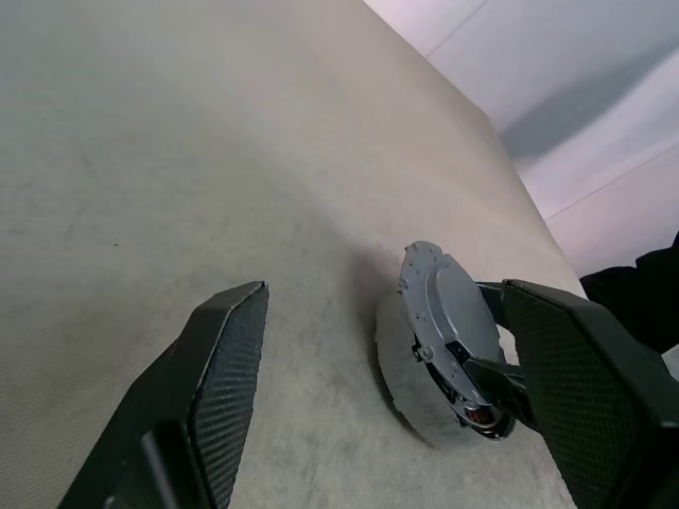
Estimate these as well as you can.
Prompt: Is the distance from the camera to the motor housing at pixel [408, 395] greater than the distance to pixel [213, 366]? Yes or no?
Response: yes

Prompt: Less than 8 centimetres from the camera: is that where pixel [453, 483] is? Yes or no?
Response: no

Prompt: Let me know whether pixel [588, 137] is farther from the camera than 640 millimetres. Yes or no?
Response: yes

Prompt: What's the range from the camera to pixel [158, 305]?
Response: 13.7 centimetres

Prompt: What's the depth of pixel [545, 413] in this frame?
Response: 8.3 centimetres

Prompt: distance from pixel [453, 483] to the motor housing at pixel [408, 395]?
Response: 5.2 centimetres

